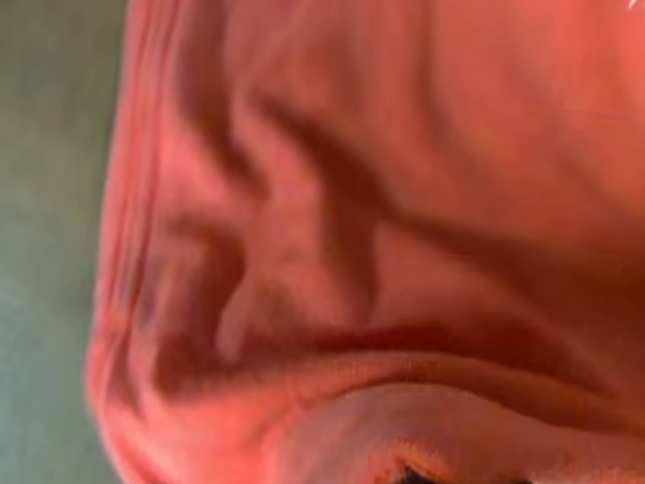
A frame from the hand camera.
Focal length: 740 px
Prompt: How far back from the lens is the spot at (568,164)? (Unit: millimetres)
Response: 213

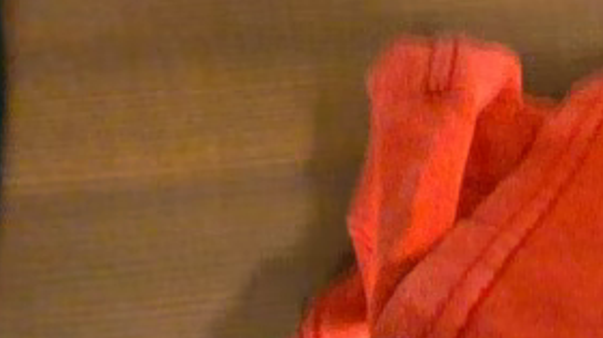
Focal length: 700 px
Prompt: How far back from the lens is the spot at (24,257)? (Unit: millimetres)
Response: 271

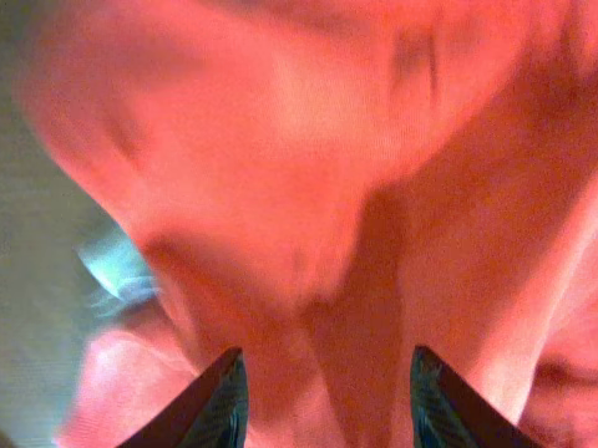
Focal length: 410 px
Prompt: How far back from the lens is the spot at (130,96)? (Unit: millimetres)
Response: 158

